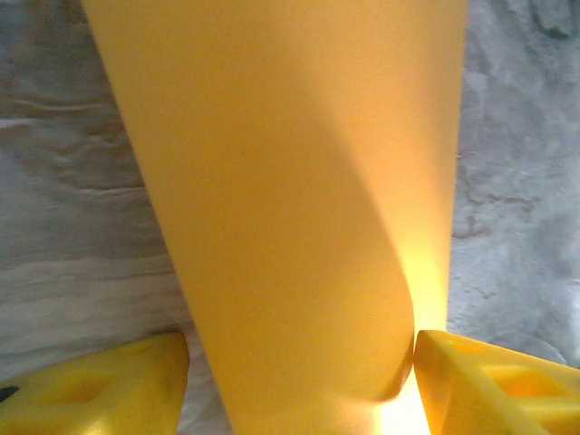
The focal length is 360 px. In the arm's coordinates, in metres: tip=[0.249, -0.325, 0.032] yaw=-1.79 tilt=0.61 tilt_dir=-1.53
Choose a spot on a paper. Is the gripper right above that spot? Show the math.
Paper: pixel (291, 182)
Where the gripper would land: (278, 331)
Error right in the image ≈ 0.005 m
Error up in the image ≈ 0.043 m
Image right, in the arm's axes = (cos(yaw), sin(yaw)) = (cos(-1.79), sin(-1.79)) = (-0.217, -0.976)
Image up, in the arm's axes = (-sin(yaw), cos(yaw)) = (0.976, -0.217)
Move = error right × image right + error up × image up = 0.005 × (-0.217, -0.976) + 0.043 × (0.976, -0.217) = (0.041, -0.014) m
New position = tip + move = (0.249, -0.325) + (0.041, -0.014) = (0.290, -0.339) m
Length of the move = √(0.041² + (-0.014)²) = 0.043 m
Lined up (within 0.02 m)? 0.043 ≥ 0.02, so no
